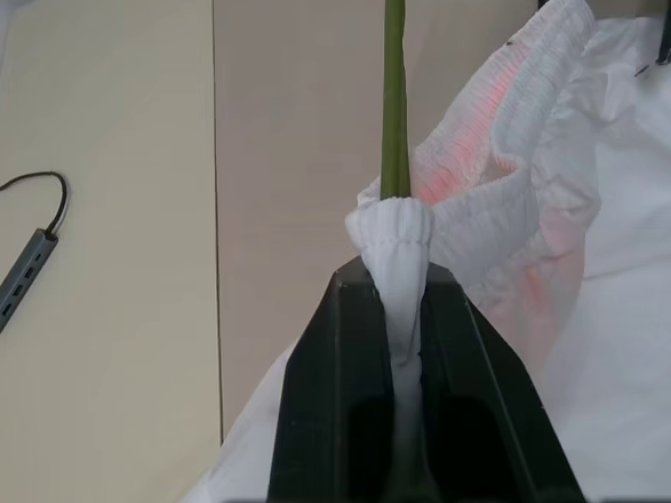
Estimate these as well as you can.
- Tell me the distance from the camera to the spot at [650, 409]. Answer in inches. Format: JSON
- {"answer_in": 7.2}
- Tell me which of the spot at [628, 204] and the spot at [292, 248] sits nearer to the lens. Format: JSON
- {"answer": "spot at [628, 204]"}
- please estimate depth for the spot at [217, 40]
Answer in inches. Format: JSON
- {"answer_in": 17.3}
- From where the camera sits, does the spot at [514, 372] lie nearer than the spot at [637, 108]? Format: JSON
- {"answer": true}
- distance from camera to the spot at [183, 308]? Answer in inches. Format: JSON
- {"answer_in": 13.2}
